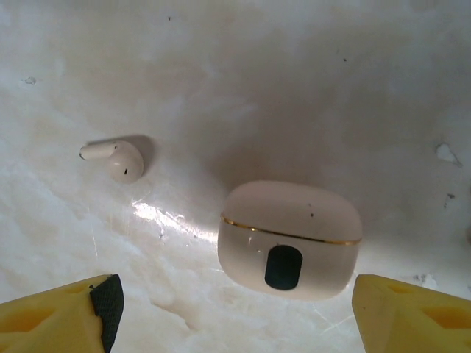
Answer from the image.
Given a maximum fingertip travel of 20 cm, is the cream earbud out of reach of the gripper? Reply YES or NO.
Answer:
NO
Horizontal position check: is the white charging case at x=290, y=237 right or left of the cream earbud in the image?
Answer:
right
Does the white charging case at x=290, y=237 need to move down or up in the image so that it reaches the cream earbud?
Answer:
up
